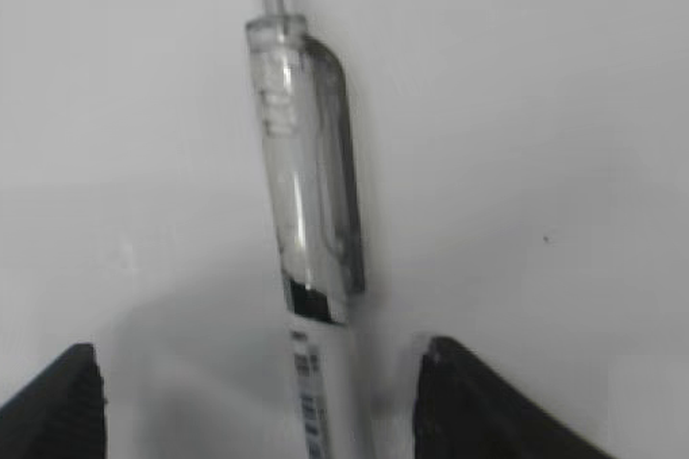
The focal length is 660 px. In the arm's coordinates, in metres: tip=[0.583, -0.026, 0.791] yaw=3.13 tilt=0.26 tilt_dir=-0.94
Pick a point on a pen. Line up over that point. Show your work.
Pen: at (296, 74)
Spot straight below the gripper: (262, 349)
Gap right in the picture ≈ 0.006 m
Gap up in the picture ≈ 0.051 m
Picture right, in the arm's axes = (cos(yaw), sin(yaw)) = (cos(3.13), sin(3.13)) = (-1.000, 0.012)
Picture up, in the arm's axes = (-sin(yaw), cos(yaw)) = (-0.012, -1.000)
Move = gap right × picture right + gap up × picture up = 0.006 × (-1.000, 0.012) + 0.051 × (-0.012, -1.000) = (-0.007, -0.051) m
New position = tip + move = (0.583, -0.026) + (-0.007, -0.051) = (0.576, -0.077) m
Length of the move = √((-0.007)² + (-0.051)²) = 0.051 m
Lined up before moving (within 0.02 m)? 0.051 ≥ 0.02, so no
